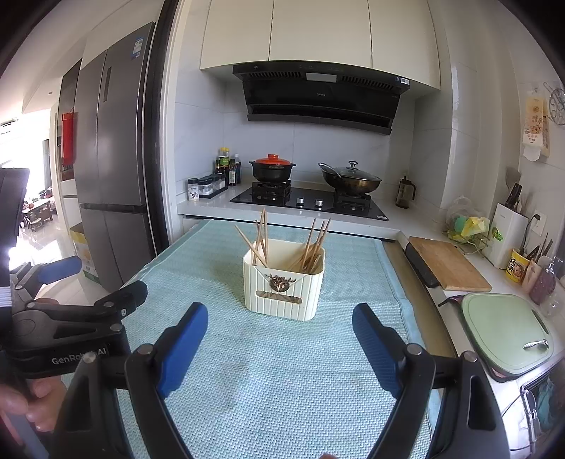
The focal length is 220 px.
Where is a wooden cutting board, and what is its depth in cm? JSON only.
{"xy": [454, 271], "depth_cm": 49.0}
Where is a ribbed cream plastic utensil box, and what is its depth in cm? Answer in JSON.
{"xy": [297, 303], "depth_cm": 43.5}
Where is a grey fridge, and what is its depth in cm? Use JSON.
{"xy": [112, 247], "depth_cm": 114.1}
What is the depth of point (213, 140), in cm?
120.5
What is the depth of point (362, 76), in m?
0.743
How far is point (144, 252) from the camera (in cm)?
107.1
